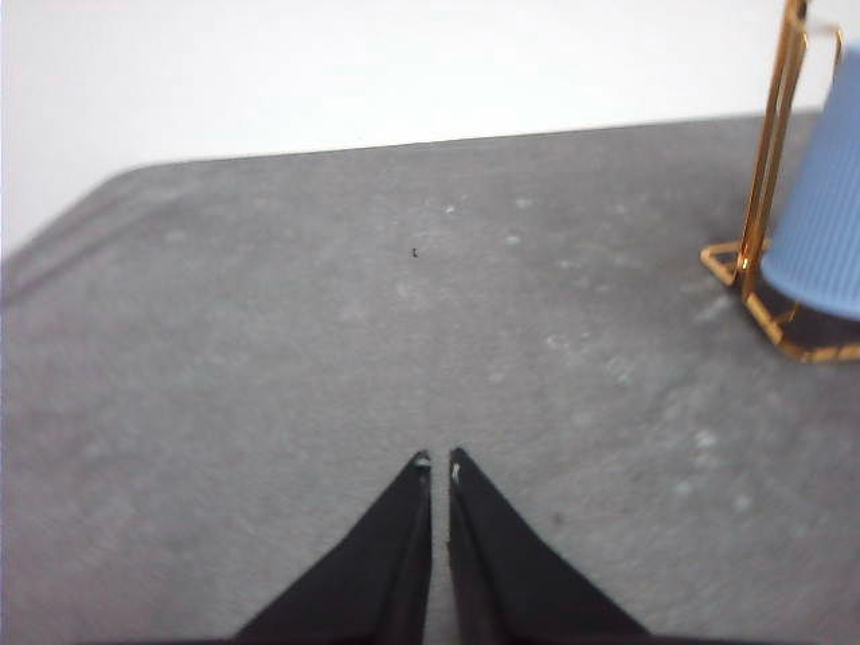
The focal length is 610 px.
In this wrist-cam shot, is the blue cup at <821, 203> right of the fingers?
Yes.

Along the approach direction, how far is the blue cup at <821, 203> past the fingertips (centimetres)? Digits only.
17.9

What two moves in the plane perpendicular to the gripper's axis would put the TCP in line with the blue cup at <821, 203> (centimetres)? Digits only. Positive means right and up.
[17.4, 2.4]

